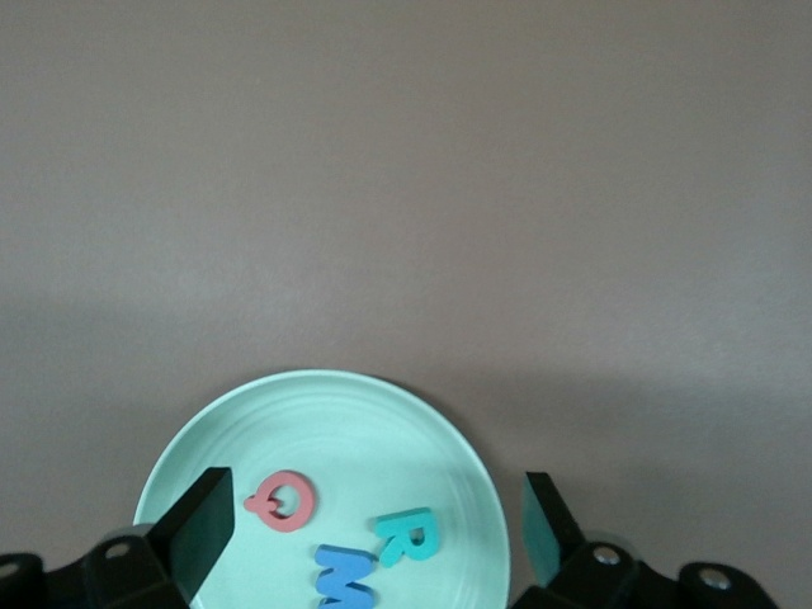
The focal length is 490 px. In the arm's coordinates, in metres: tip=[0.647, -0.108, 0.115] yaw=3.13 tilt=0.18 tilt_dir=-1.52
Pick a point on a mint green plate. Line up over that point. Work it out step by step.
Mint green plate: at (378, 453)
Going straight down, the gripper lands at: (394, 438)
Offset right in the image ≈ -0.010 m
Offset up in the image ≈ -0.009 m
Image right, in the arm's axes = (cos(yaw), sin(yaw)) = (cos(3.13), sin(3.13)) = (-1.000, 0.012)
Image up, in the arm's axes = (-sin(yaw), cos(yaw)) = (-0.012, -1.000)
Move = offset right * image right + offset up * image up = -0.010 * (-1.000, 0.012) + (-0.009) * (-0.012, -1.000) = (0.010, 0.009) m
Target = tip + move = (0.647, -0.108) + (0.010, 0.009) = (0.657, -0.099) m
Distance to move = sqrt(0.010^2 + 0.009^2) = 0.013 m
Lined up already (within 0.02 m)? 0.013 < 0.02, so yes
